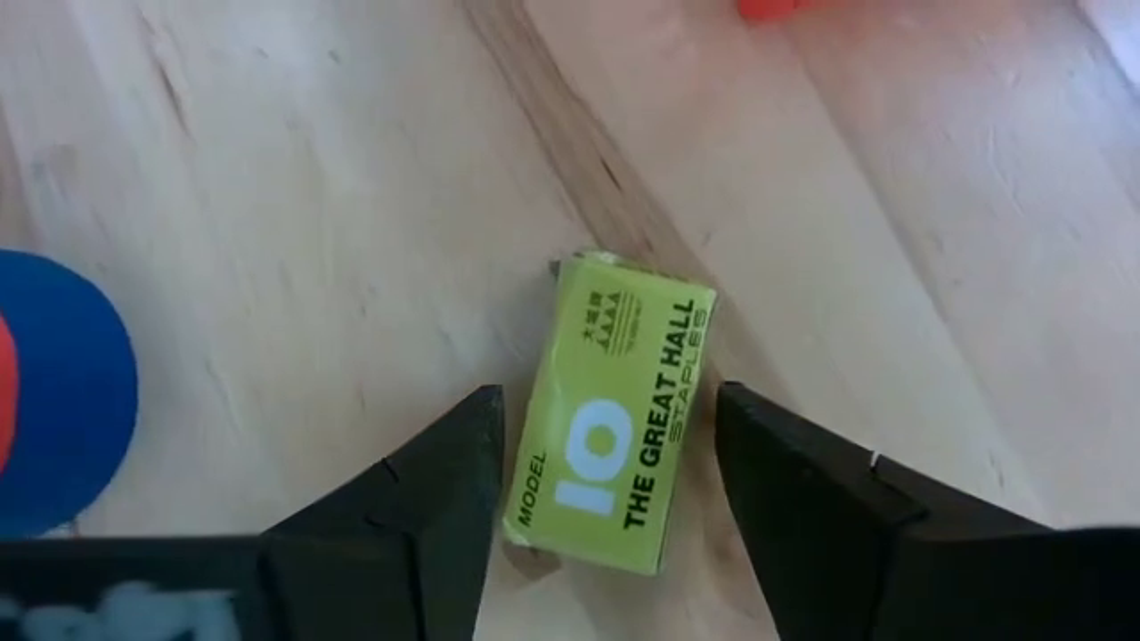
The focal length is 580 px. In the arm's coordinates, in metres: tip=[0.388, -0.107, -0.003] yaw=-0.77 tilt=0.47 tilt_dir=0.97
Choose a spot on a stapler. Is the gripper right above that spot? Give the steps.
Stapler: at (615, 419)
Where the gripper would land: (622, 417)
Gap right in the picture: about -0.001 m
Gap up in the picture: about 0.000 m
Picture right, in the arm's axes = (cos(yaw), sin(yaw)) = (cos(-0.77), sin(-0.77)) = (0.718, -0.696)
Picture up, in the arm's axes = (-sin(yaw), cos(yaw)) = (0.696, 0.718)
Move = gap right * picture right + gap up * picture up = -0.001 * (0.718, -0.696) + 0.000 * (0.696, 0.718) = (-0.001, 0.001) m
New position = tip + move = (0.388, -0.107) + (-0.001, 0.001) = (0.387, -0.106) m
Length of the move = sqrt((-0.001)^2 + 0.001^2) = 0.001 m
Lined up (within 0.02 m)? 0.001 < 0.02, so yes
